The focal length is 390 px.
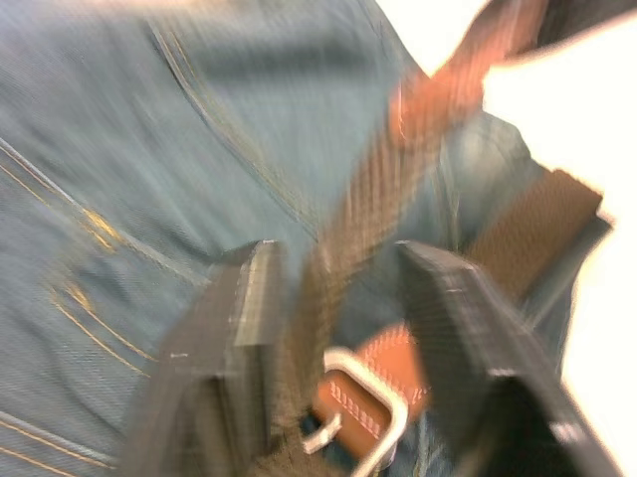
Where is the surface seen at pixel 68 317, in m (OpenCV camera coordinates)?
(-0.104, 0.033, 0.161)

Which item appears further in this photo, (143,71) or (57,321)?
(143,71)

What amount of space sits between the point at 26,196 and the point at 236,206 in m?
0.096

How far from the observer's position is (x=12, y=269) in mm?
164

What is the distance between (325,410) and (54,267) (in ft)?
0.443

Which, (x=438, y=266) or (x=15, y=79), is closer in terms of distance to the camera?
(x=438, y=266)

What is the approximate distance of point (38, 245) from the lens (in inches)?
6.71

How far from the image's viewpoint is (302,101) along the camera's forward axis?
0.241 metres

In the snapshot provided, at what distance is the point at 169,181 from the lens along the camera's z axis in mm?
198

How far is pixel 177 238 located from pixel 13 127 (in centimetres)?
9.8

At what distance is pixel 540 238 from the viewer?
149mm

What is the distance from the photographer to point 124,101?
0.205 m

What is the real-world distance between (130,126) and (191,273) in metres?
0.088

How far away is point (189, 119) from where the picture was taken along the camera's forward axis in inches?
8.40

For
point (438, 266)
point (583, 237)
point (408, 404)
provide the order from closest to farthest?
point (438, 266)
point (408, 404)
point (583, 237)

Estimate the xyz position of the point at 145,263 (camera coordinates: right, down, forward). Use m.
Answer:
(-0.079, 0.011, 0.177)

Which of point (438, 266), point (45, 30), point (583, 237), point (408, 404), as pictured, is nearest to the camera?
point (438, 266)

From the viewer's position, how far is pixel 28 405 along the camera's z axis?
14.5 centimetres

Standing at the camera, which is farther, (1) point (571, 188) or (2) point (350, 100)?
(2) point (350, 100)

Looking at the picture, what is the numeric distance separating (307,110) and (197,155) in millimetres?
74

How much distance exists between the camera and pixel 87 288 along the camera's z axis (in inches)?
6.58

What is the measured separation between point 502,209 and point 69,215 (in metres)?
0.196

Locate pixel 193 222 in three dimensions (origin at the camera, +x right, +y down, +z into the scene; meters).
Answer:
(-0.061, -0.008, 0.191)
